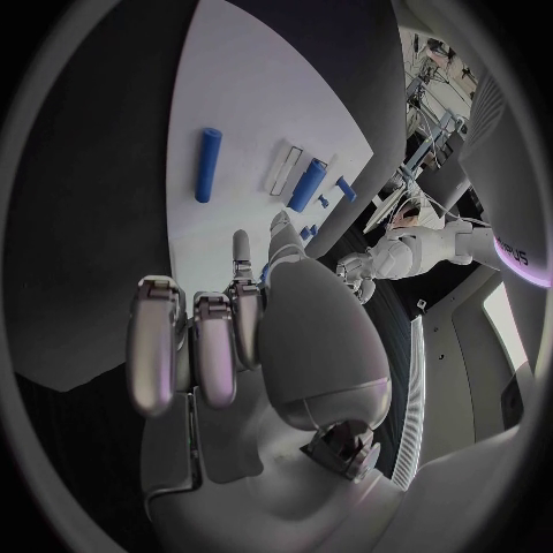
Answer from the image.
Q1. Report the depth value at the spot at (x=322, y=211). I need it in centimeters.
A1. 34.6

Q2. Report the depth value at the spot at (x=197, y=258). I need it in centimeters.
A2. 19.9

Q3. Report the depth value at the spot at (x=245, y=196). I need it in centimeters.
A3. 17.6

Q4. Report the depth value at the spot at (x=153, y=169). I need it in centimeters.
A4. 8.9

Q5. Report the depth value at the spot at (x=325, y=123). I need it in centimeters.
A5. 15.2

Q6. Report the depth value at the spot at (x=199, y=137). I need it in centimeters.
A6. 9.3

Q7. What's the depth to the spot at (x=230, y=149) (centimeters)?
A7. 11.8

Q8. Kindly provide the distance between the spot at (x=322, y=211) and the spot at (x=325, y=123). I need it in centimeters.
A8. 20.3

